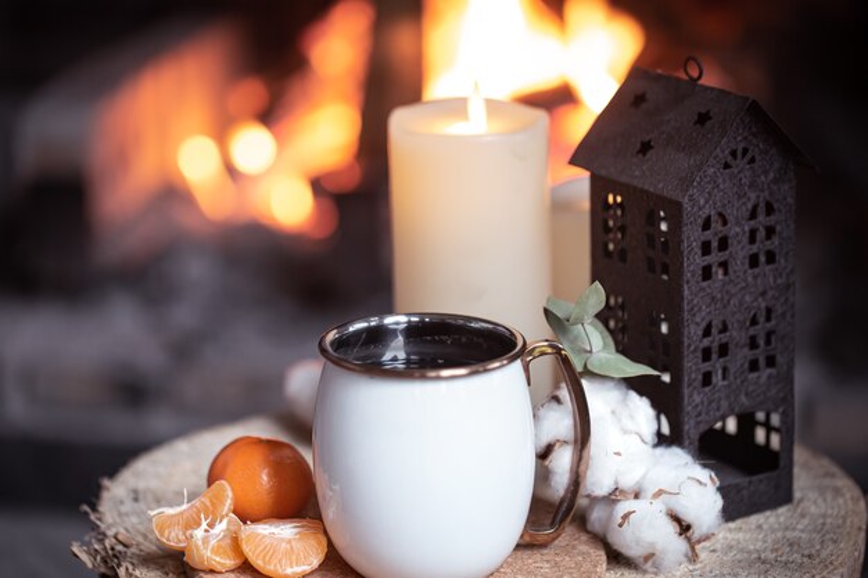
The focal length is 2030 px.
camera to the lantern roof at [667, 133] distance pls Depth: 92.1 cm.
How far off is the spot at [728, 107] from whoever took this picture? That's 90.7 cm.
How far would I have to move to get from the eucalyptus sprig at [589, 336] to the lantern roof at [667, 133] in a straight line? 9.8 cm or so.
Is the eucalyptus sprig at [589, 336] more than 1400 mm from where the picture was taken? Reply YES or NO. NO.
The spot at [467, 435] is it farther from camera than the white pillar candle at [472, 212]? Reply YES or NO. NO.
